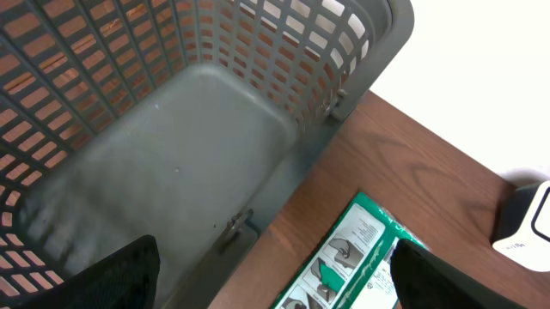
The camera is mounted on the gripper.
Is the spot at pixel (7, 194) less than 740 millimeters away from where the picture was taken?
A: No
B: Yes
B

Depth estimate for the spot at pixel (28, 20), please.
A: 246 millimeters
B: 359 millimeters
A

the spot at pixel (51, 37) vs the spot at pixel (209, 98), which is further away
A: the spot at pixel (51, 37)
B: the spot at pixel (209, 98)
B

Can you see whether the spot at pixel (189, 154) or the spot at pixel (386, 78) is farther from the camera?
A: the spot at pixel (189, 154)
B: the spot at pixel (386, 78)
B

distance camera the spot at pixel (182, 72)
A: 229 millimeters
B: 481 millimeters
B

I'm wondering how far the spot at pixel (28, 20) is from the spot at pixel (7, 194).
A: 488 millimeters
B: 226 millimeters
B

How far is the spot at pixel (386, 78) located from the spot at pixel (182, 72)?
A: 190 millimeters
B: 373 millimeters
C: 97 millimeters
B

